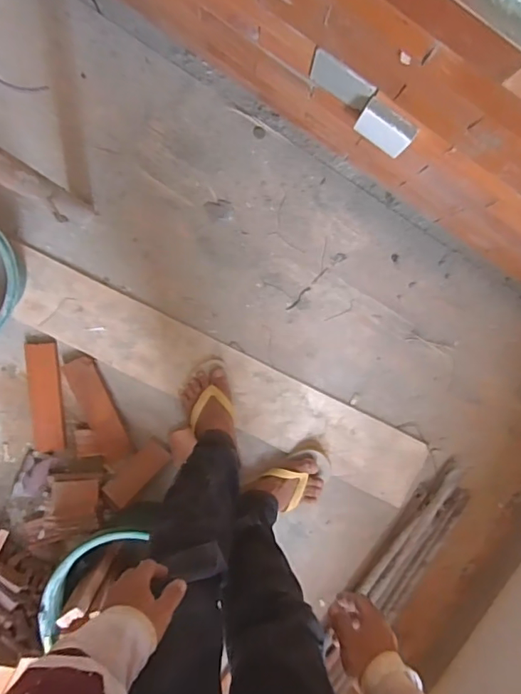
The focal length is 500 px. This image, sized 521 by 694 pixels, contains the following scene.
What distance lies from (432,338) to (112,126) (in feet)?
2.723

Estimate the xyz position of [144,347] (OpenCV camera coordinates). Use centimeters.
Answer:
(-24.9, -0.4, 109.4)

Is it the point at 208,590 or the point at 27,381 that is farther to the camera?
the point at 27,381

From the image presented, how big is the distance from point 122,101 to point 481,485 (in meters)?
1.164

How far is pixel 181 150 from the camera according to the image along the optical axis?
104.5cm

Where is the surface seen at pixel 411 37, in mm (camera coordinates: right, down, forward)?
(166, -342, 514)

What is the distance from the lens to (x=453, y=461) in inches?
44.42

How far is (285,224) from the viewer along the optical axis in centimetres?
105.3

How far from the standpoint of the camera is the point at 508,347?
1.105 m

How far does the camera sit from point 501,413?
1.143m

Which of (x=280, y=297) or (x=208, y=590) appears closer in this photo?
(x=208, y=590)

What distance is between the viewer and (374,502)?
114.3 centimetres

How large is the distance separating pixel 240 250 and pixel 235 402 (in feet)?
1.086

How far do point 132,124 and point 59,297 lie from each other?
395mm

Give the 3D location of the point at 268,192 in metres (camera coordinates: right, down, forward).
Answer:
(0.020, -0.343, 1.071)

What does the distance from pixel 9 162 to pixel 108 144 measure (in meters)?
0.411

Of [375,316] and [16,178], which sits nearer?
[16,178]

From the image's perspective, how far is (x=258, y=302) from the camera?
1087 mm

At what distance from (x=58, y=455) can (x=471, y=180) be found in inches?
38.41

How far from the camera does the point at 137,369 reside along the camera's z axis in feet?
3.596

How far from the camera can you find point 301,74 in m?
0.775
